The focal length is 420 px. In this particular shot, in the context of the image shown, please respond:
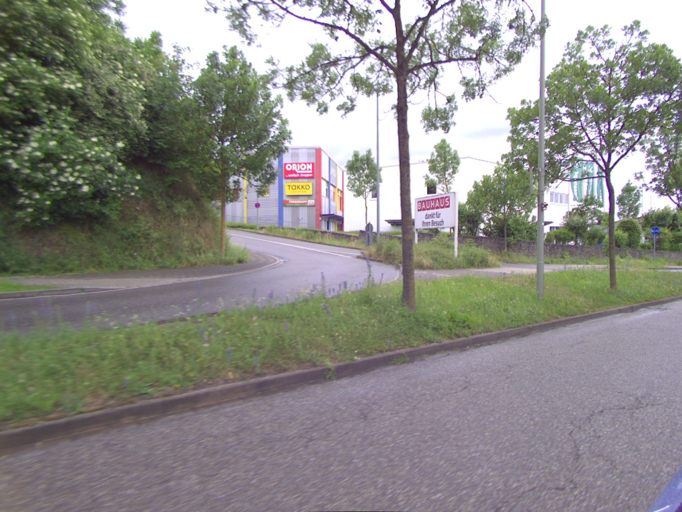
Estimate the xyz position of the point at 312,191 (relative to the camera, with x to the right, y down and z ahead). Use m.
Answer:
(-3.42, -7.57, 52.03)

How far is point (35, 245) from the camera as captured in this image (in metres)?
12.4

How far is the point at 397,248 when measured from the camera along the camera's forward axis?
1840cm

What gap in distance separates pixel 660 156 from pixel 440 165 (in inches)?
630

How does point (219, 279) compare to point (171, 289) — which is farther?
point (219, 279)

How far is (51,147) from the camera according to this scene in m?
11.8

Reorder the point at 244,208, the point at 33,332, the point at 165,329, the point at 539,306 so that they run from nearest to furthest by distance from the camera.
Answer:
the point at 33,332
the point at 539,306
the point at 165,329
the point at 244,208

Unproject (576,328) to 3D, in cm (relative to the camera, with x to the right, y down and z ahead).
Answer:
(485, 144, 851)

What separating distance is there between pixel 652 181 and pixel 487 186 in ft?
29.4

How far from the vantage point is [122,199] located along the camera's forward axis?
46.9 ft

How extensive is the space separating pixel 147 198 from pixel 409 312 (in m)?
11.5

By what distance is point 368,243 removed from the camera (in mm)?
22974

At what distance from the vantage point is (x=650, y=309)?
472 inches

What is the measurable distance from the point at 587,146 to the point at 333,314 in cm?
1326

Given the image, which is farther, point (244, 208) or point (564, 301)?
point (244, 208)

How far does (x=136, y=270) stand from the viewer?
13.0m

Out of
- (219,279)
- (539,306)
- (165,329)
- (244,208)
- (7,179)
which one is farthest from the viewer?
(244,208)

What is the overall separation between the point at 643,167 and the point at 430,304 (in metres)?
18.8

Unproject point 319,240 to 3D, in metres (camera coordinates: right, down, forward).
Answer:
(-1.73, -1.21, 34.26)

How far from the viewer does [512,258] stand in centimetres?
2621

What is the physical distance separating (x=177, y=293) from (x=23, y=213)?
20.5ft

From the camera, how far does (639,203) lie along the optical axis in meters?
44.5

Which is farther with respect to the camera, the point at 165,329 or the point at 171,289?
the point at 165,329
